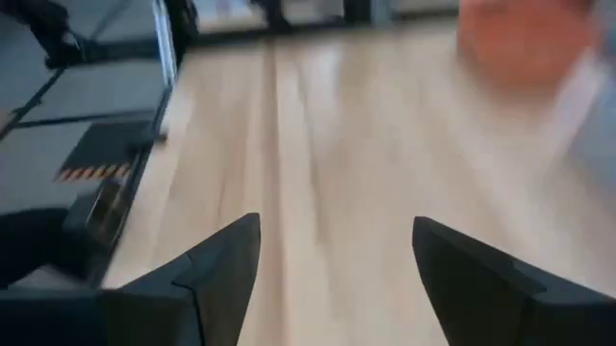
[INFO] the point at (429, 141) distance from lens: 40.5 cm
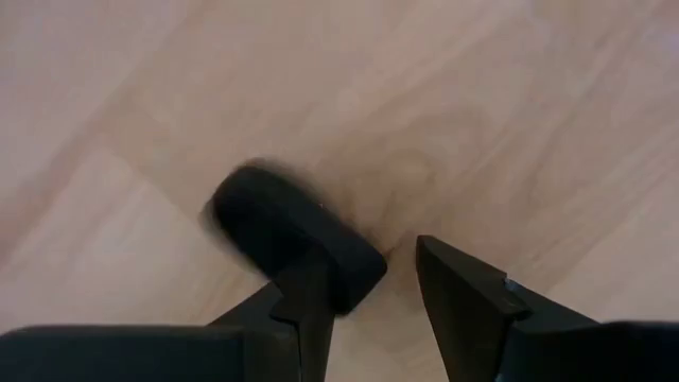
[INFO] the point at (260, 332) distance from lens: 4.3 cm
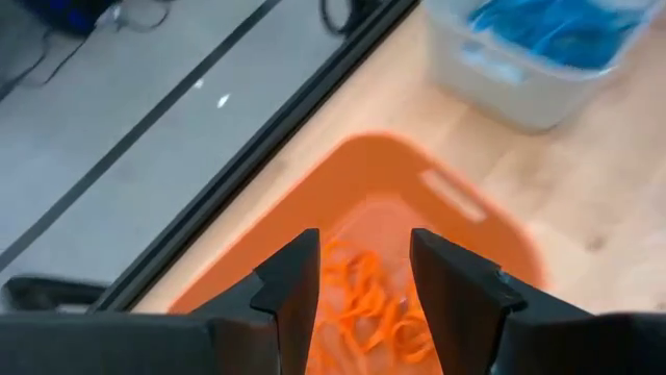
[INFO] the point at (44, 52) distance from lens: 183.3 cm
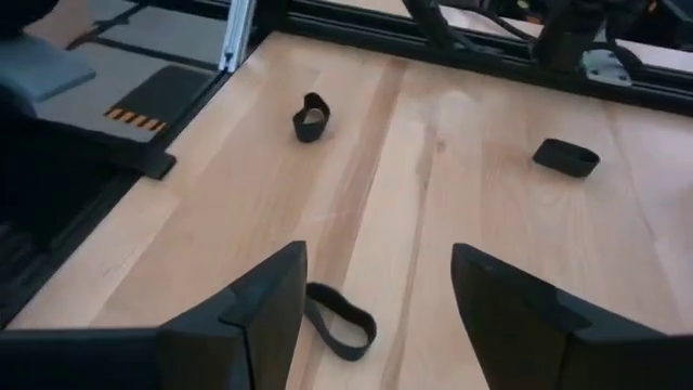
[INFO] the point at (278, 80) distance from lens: 38.9 cm
